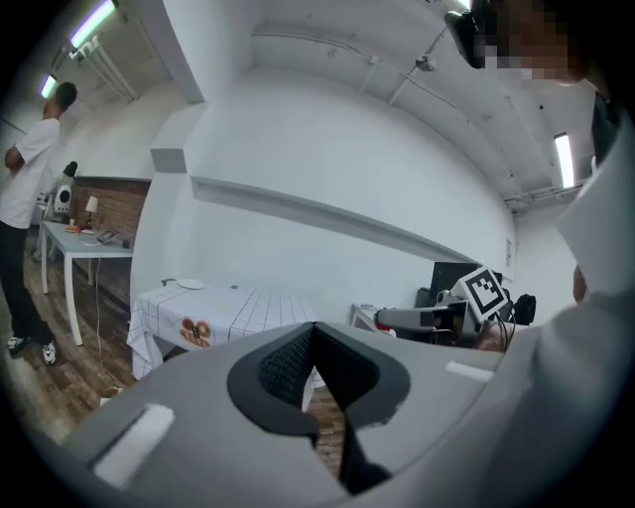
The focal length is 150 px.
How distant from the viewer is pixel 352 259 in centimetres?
132.2

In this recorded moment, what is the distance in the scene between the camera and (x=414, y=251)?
1459 millimetres

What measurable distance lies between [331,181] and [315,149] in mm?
326

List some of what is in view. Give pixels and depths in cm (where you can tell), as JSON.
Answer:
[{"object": "person", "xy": [24, 197]}, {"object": "plate", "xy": [189, 284], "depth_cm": 67.8}]

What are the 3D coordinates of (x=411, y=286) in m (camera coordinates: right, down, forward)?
(1.015, 0.378, 1.437)

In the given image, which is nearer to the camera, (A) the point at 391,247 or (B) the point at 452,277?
(B) the point at 452,277

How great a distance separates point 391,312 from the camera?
197 millimetres

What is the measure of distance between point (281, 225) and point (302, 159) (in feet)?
1.889

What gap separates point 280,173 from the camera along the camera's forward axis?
41.97 inches

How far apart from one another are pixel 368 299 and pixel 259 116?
78.31 inches

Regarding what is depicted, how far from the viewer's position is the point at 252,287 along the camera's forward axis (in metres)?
1.078

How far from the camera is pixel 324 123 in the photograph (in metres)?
1.148

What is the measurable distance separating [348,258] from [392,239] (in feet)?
1.699

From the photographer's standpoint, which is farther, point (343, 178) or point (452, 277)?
point (343, 178)

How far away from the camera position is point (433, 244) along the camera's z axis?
142.0 centimetres

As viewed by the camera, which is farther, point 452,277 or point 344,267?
point 344,267

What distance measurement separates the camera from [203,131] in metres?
0.877

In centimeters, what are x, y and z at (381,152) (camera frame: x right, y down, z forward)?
(63.4, -97.9, 125.0)
